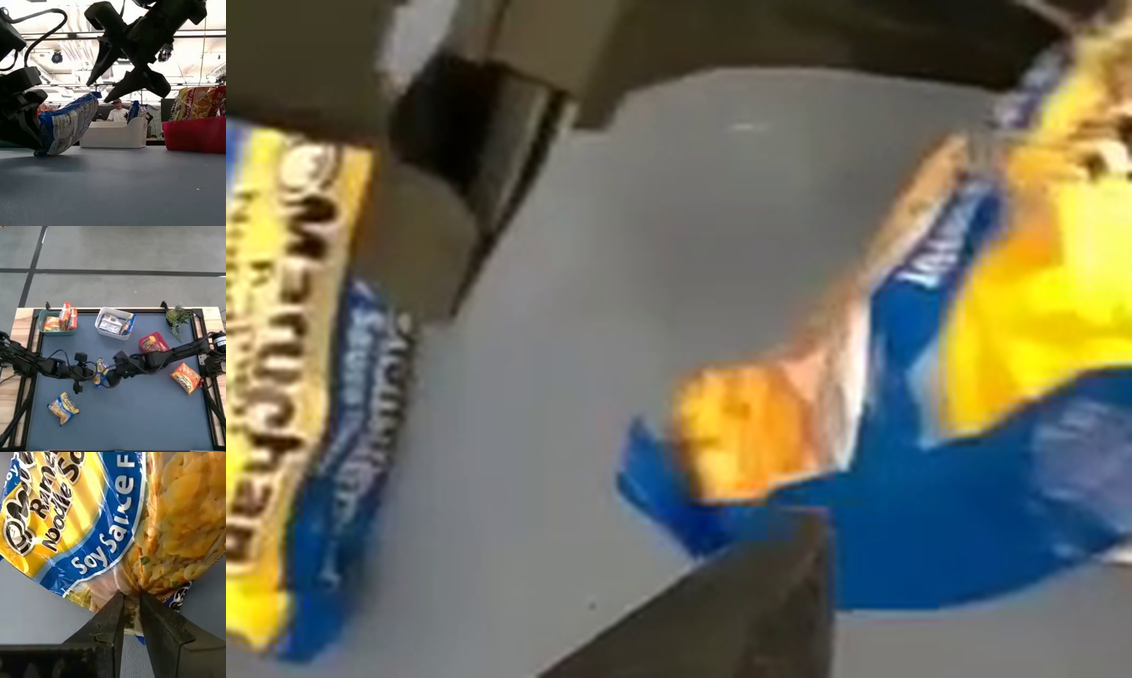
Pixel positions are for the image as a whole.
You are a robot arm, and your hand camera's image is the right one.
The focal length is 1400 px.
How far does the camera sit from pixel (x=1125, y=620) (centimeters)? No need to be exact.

20 centimeters

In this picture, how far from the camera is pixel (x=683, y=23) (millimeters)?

207 millimeters

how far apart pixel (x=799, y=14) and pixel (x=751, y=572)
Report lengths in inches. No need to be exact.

5 inches

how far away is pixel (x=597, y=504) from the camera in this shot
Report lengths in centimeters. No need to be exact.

28 centimeters

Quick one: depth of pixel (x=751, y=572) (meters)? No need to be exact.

0.09 meters

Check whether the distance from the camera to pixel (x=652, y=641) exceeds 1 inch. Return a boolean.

True

